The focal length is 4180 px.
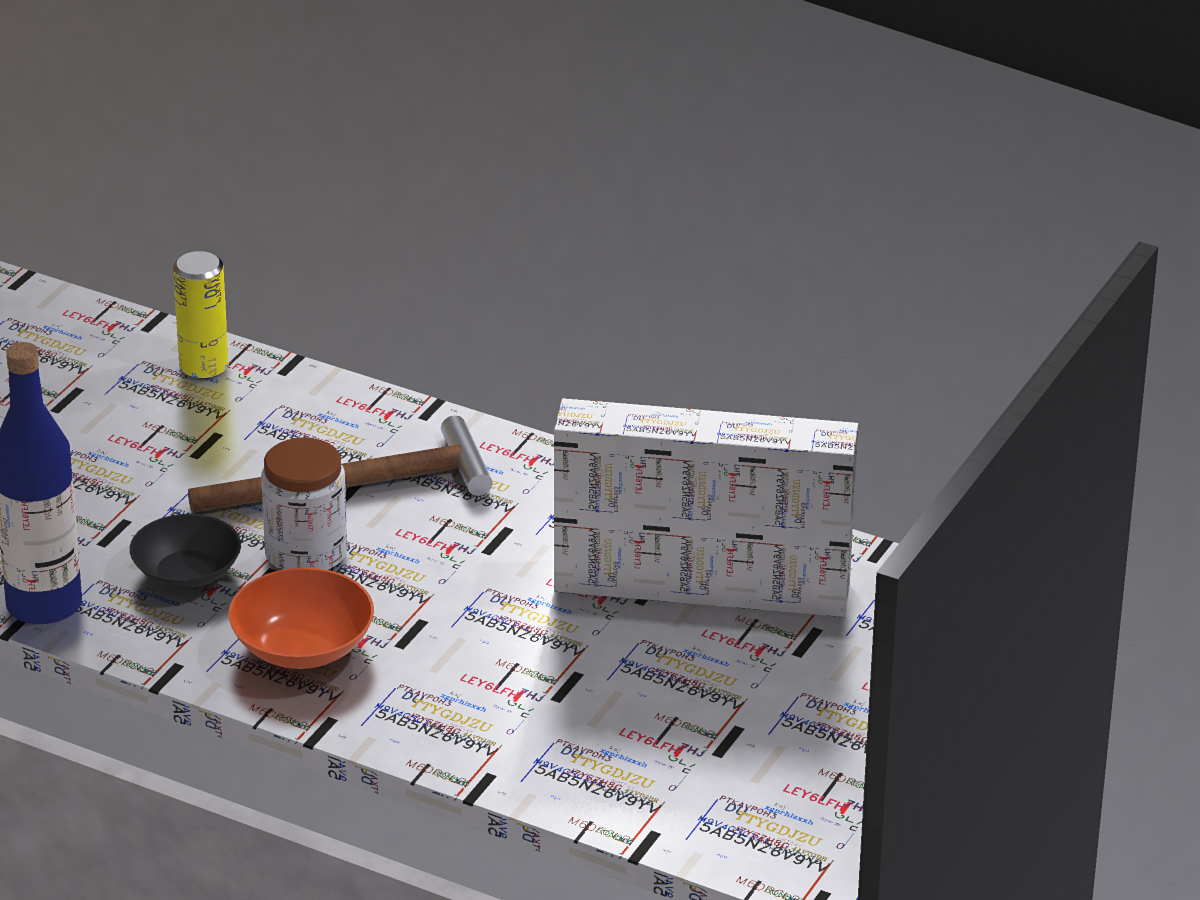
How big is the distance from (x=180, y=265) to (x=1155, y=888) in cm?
159.0

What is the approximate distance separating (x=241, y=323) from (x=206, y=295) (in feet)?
6.05

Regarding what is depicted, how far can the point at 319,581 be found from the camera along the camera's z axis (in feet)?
13.58

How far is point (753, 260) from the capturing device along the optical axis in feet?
21.03

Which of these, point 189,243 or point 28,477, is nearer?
point 28,477

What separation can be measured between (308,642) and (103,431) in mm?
433

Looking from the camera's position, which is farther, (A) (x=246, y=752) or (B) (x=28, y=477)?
(A) (x=246, y=752)

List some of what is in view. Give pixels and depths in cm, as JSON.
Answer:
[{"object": "box", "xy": [704, 507], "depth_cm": 409.5}]

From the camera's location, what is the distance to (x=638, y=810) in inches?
153.90

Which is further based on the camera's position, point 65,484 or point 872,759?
point 65,484

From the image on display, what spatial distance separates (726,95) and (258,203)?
2.674 feet

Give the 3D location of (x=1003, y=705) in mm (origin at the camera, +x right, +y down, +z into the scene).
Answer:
(376, 238, 3890)

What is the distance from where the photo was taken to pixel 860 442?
602.0cm

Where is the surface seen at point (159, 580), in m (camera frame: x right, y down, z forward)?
(-0.438, 0.130, 4.151)

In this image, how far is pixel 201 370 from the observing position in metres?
4.47

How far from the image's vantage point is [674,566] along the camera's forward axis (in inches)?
163.08

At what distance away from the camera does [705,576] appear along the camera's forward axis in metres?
4.14

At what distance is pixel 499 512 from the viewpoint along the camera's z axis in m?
4.29
